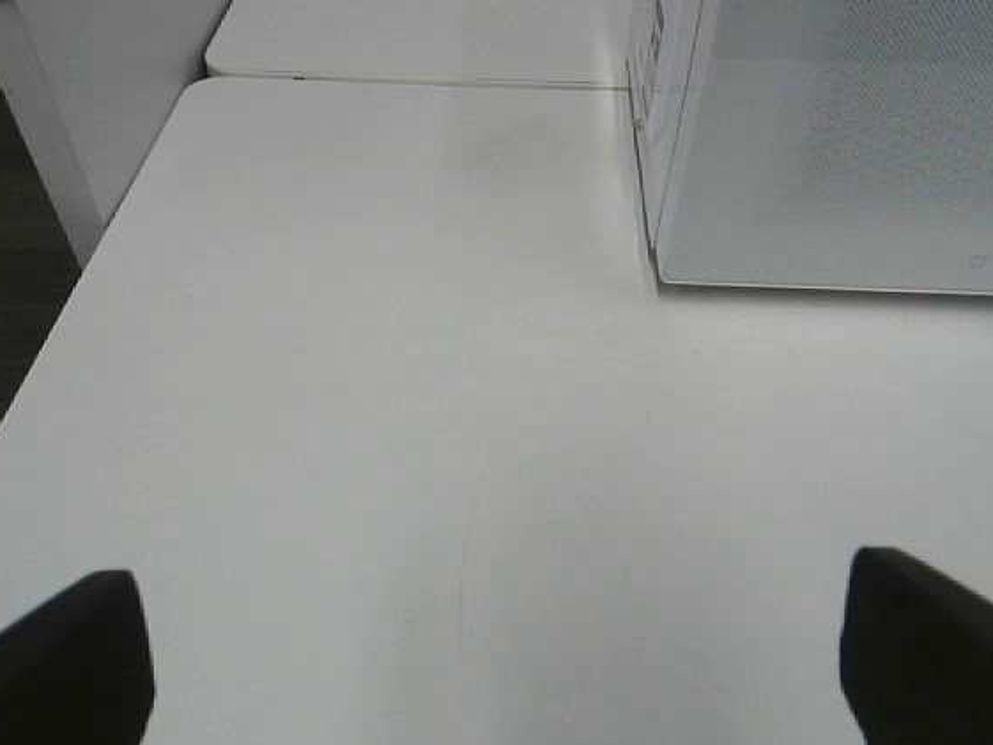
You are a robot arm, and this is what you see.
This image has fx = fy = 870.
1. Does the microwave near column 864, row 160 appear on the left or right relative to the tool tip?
right
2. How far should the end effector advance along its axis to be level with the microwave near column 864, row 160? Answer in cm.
about 35.8 centimeters
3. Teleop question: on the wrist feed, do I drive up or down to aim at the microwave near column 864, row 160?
up
